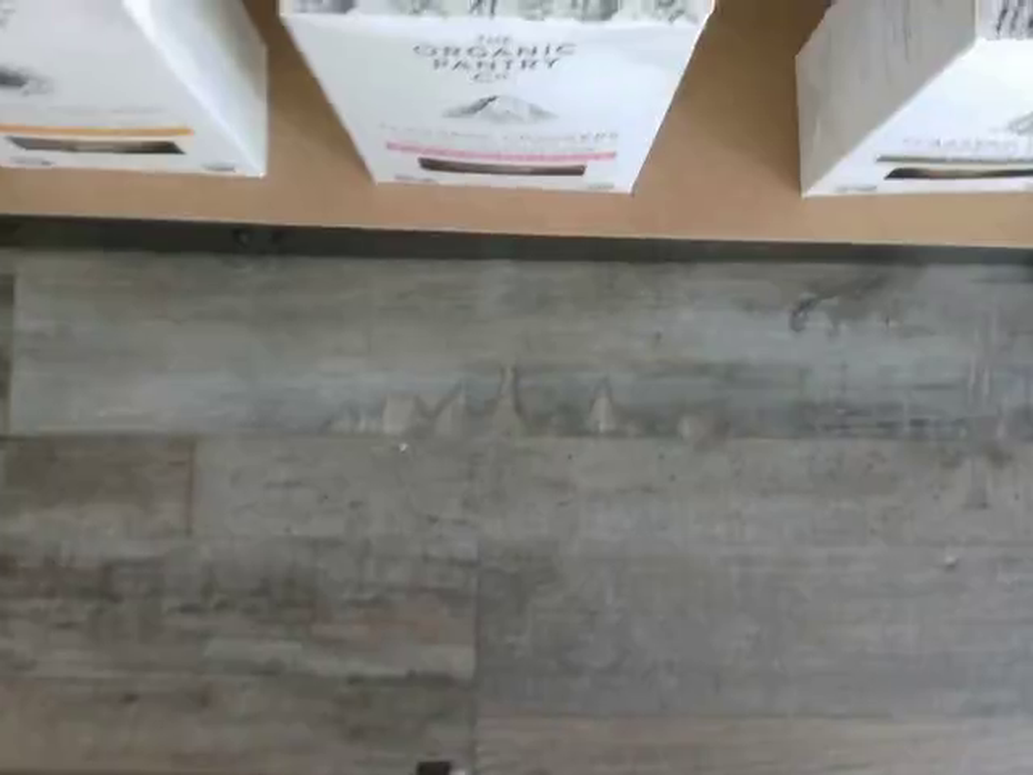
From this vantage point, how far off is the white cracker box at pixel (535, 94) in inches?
12.8 inches
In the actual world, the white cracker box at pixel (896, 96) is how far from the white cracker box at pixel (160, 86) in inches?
10.0 inches
